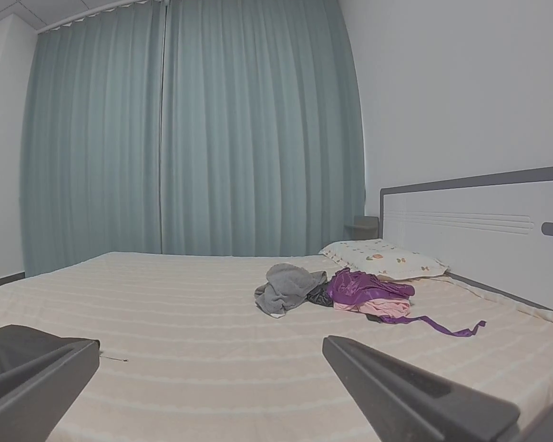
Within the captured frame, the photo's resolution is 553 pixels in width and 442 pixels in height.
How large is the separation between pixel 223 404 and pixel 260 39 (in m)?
2.438

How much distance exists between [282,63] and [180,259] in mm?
1786

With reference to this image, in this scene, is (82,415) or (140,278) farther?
(140,278)

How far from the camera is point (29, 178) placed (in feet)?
5.387

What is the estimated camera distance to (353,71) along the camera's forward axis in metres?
1.996

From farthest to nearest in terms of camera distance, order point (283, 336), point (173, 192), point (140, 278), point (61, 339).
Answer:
1. point (173, 192)
2. point (140, 278)
3. point (283, 336)
4. point (61, 339)

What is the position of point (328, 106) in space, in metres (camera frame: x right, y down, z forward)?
(0.460, -0.932, 1.986)

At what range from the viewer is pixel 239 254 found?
1.937 meters

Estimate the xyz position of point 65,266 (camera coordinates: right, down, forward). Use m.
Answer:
(-1.947, 0.446, 1.738)

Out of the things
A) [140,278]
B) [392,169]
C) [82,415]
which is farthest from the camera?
[392,169]

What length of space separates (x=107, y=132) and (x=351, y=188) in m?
2.154

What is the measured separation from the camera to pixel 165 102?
70.81 inches

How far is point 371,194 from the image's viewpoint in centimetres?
198.5

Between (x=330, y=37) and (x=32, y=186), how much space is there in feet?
10.553

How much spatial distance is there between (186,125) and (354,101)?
1422 mm

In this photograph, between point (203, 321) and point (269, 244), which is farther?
point (269, 244)

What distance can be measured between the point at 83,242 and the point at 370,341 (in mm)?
2279

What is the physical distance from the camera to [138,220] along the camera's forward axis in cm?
181.2

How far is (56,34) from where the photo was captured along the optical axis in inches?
62.88

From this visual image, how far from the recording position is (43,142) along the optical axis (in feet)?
5.428

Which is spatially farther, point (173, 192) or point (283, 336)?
point (173, 192)

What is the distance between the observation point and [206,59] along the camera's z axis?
1.835 meters

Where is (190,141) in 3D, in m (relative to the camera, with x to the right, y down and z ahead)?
(-0.665, -0.648, 1.851)
